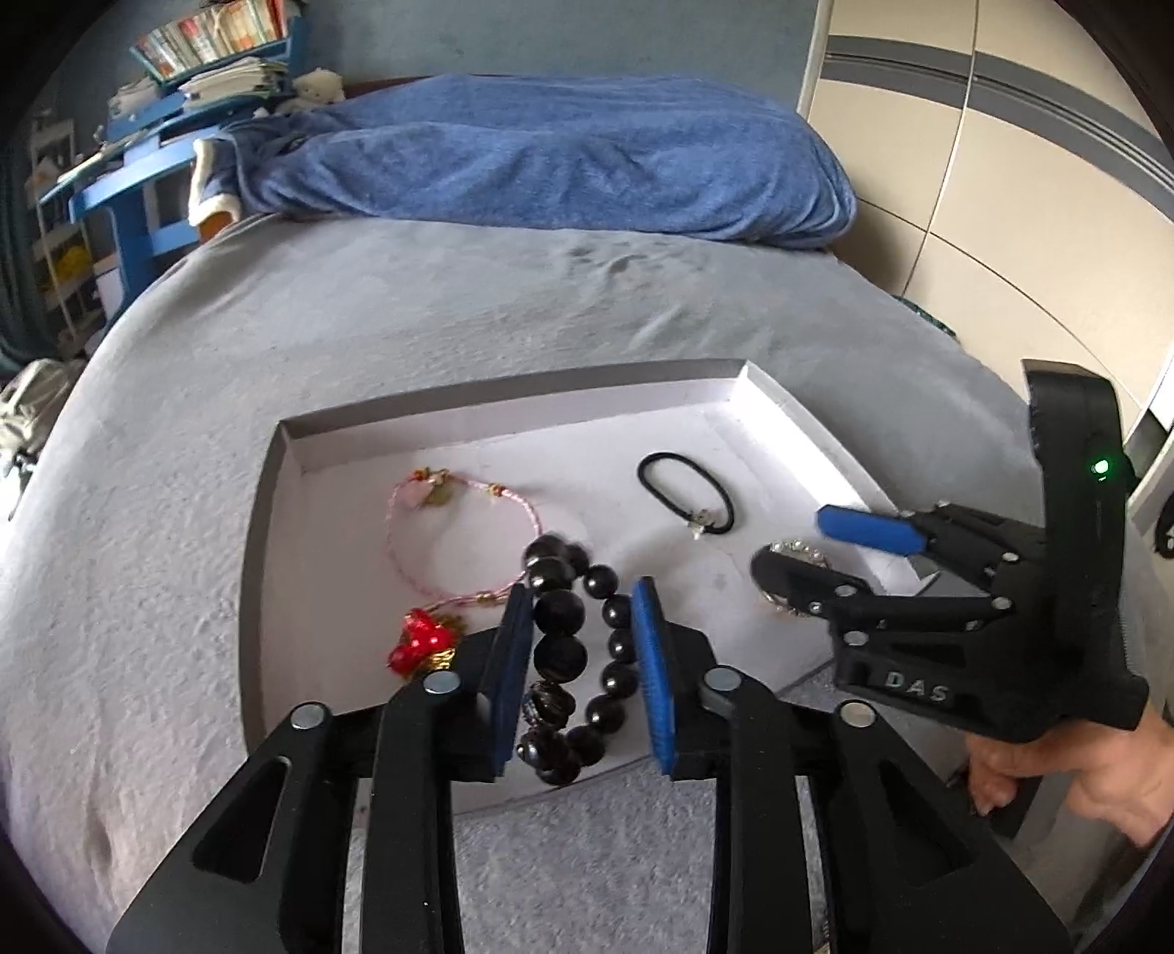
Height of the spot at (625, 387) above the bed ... 23 mm
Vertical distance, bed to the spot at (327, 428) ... 25 mm
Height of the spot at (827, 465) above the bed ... 23 mm
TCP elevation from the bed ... 49 mm
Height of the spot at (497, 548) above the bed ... 0 mm
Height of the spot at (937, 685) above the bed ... 74 mm
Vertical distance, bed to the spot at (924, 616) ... 67 mm
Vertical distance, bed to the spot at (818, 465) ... 18 mm
